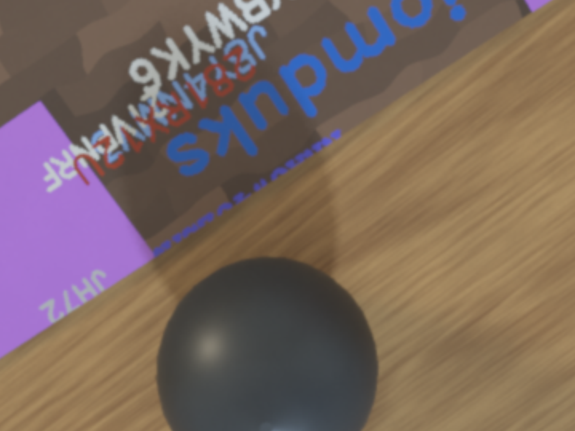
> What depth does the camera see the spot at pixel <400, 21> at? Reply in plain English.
About 194mm.
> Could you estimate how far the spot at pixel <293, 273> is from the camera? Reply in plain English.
Close to 178mm.
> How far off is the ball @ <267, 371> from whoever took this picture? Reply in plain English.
Maybe 162mm.
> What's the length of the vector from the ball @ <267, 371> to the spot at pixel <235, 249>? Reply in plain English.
roughly 58mm
